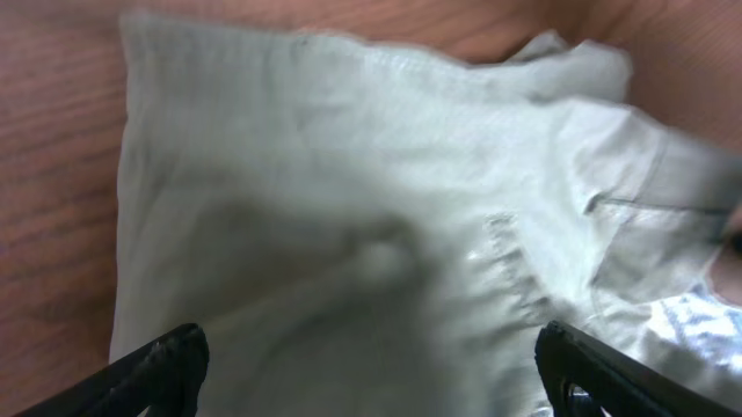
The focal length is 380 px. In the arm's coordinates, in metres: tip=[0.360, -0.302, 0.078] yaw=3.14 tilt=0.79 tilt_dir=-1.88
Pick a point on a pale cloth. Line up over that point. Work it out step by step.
Pale cloth: pixel (392, 203)
Going straight down, the gripper lands at: (318, 332)
Gap right in the image: about 0.035 m
Gap up in the image: about 0.063 m
Image right, in the arm's axes = (cos(yaw), sin(yaw)) = (cos(3.14), sin(3.14)) = (-1.000, 0.002)
Image up, in the arm's axes = (-sin(yaw), cos(yaw)) = (-0.002, -1.000)
Move = gap right * image right + gap up * image up = 0.035 * (-1.000, 0.002) + 0.063 * (-0.002, -1.000) = (-0.035, -0.063) m
New position = tip + move = (0.360, -0.302) + (-0.035, -0.063) = (0.325, -0.365) m
Length of the move = sqrt((-0.035)^2 + (-0.063)^2) = 0.072 m
Lined up to begin with (within 0.02 m)? 0.072 >= 0.02, so no
